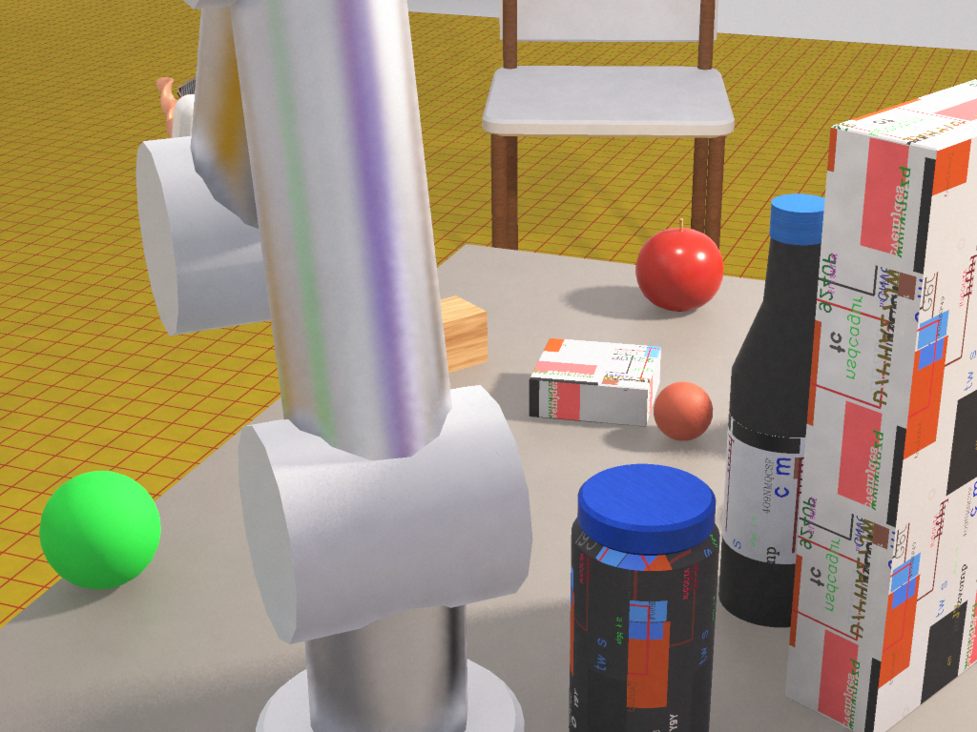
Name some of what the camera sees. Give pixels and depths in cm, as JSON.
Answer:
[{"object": "jar", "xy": [642, 601], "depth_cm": 68.5}, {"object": "ball", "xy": [99, 530], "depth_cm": 85.2}]

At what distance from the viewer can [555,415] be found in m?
1.084

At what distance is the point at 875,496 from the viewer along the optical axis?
709 millimetres

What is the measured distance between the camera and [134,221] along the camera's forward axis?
3.668m

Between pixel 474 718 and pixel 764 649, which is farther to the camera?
pixel 764 649

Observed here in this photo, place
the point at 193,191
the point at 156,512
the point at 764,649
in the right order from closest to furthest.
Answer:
the point at 193,191 < the point at 764,649 < the point at 156,512

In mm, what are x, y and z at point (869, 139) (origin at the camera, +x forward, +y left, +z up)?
(657, -160, 95)

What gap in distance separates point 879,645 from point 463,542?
222 mm

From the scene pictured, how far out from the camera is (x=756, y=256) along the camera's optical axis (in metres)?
3.402

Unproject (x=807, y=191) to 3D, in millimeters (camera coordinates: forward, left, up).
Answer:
(3828, -782, 429)

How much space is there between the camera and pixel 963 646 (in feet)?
2.612

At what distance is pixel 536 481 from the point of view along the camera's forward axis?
1.002m

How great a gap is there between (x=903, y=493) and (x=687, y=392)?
1.114 ft

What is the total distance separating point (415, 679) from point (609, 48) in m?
4.816

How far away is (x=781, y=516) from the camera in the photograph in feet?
2.685

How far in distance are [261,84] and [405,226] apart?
79 millimetres

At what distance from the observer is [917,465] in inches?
27.67

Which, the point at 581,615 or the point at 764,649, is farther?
the point at 764,649
